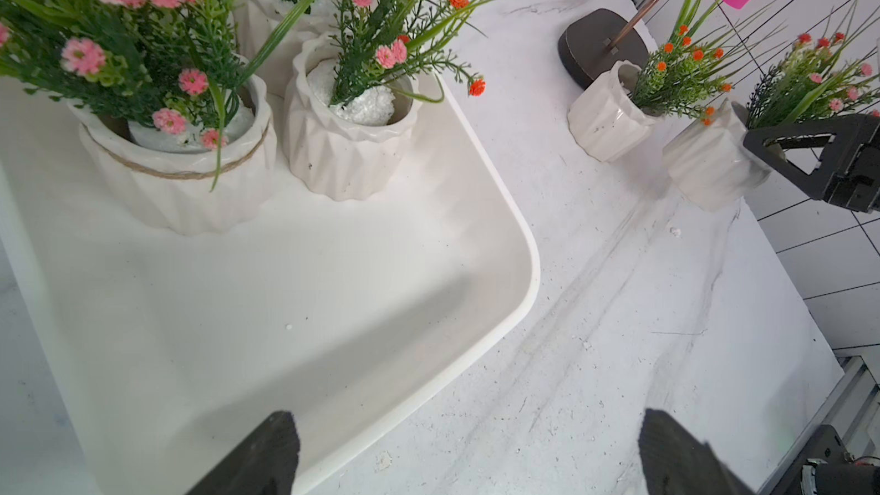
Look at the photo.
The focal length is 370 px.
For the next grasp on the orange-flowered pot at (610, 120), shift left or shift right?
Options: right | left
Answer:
right
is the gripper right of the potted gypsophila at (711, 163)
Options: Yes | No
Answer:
No
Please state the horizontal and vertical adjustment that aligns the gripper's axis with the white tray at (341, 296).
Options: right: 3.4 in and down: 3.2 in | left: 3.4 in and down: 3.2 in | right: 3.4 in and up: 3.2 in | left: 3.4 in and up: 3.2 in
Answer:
left: 3.4 in and down: 3.2 in
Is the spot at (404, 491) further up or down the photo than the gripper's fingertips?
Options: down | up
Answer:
down
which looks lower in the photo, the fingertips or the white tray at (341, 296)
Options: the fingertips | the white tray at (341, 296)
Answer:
the fingertips
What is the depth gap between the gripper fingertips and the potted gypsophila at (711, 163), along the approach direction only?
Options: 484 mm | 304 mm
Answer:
304 mm
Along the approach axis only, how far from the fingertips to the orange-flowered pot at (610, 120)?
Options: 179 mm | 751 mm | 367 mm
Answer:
367 mm
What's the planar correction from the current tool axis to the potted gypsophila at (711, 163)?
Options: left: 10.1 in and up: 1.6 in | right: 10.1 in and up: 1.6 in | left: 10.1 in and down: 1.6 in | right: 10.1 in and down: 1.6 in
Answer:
right: 10.1 in and down: 1.6 in
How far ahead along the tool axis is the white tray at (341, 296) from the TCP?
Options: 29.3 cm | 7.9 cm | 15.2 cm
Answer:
15.2 cm
